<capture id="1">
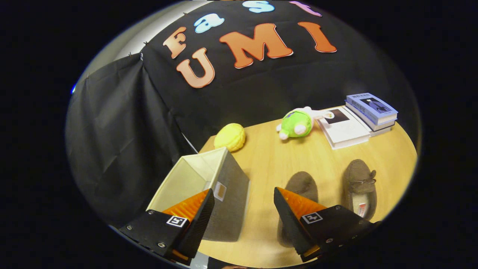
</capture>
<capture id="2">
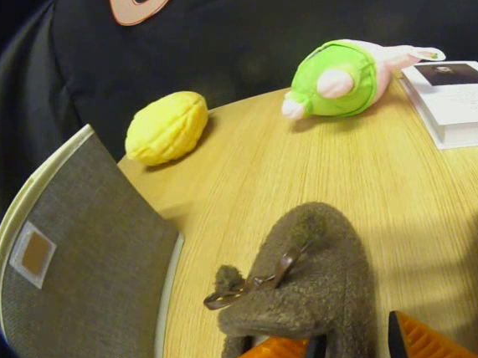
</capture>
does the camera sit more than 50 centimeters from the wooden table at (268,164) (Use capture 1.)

No.

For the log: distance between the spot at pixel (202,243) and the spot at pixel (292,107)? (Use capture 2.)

~21.0 centimeters.

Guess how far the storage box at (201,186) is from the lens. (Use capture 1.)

~38.5 centimeters.

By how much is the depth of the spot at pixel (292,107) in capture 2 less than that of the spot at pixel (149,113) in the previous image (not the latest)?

38.9 centimeters.

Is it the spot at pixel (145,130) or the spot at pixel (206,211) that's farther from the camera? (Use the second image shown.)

The spot at pixel (145,130).

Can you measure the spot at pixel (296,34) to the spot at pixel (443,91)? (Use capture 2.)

~39.8 centimeters.

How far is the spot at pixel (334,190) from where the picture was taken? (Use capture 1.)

~21.1 centimeters.

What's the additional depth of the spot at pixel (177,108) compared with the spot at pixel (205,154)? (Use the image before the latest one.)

~54.4 centimeters.

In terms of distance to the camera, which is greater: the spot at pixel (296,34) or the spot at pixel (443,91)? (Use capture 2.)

The spot at pixel (296,34).

